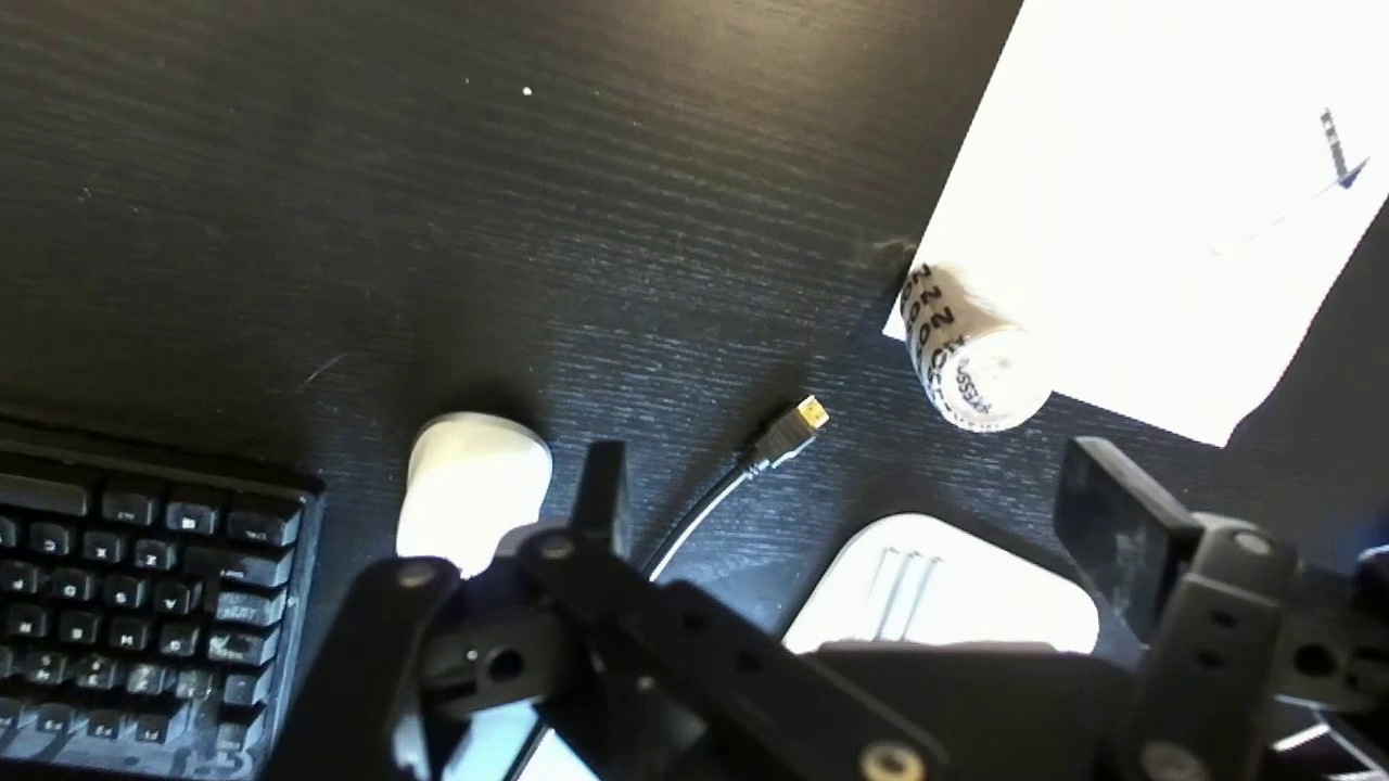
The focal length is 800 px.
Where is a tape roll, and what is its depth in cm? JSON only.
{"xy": [981, 359], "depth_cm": 31.4}
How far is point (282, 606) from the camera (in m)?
0.37
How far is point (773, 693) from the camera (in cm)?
8.0
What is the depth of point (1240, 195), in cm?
39.7
